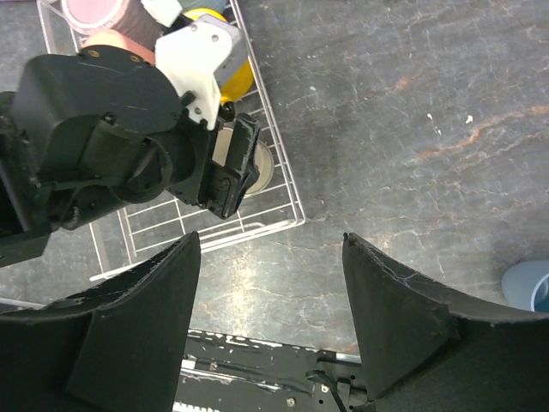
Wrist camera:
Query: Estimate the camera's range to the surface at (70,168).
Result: 0.175 m
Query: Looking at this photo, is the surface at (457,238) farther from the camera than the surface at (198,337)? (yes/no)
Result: no
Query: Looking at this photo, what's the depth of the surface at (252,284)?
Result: 0.487 m
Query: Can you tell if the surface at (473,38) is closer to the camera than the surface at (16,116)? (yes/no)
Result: no
